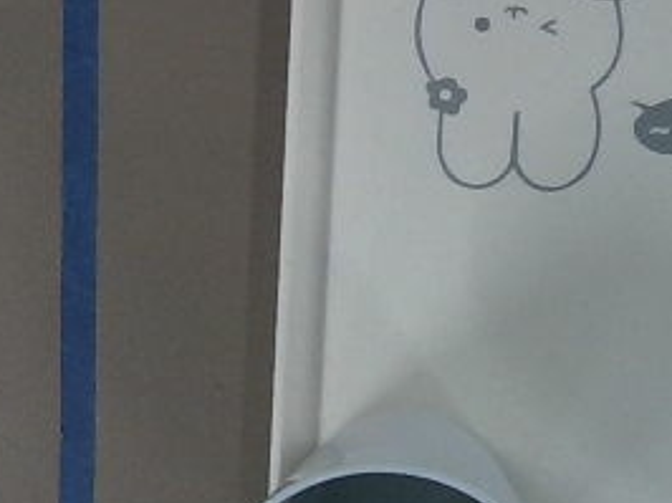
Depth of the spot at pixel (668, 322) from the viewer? About 307 millimetres
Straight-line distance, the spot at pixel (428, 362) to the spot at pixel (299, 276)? About 42 millimetres
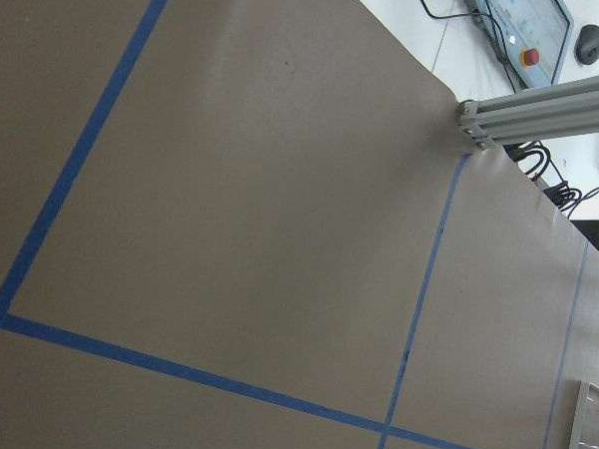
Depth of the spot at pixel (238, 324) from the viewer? About 398 millimetres
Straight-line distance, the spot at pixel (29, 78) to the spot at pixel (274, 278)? About 243 millimetres
